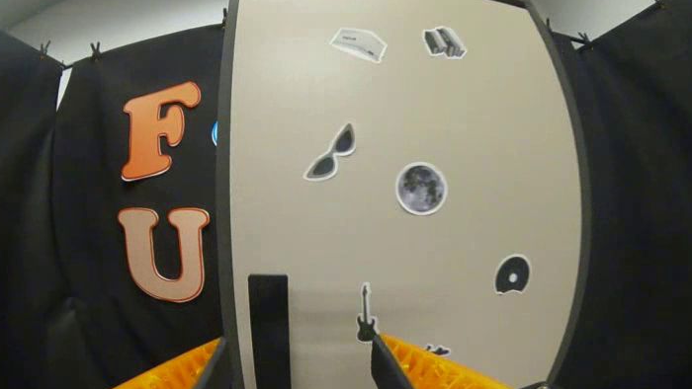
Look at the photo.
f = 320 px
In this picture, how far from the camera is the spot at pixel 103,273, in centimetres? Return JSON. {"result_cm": 71.0}
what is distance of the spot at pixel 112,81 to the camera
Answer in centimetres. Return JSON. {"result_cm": 76.0}
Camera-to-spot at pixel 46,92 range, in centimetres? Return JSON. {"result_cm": 68.0}
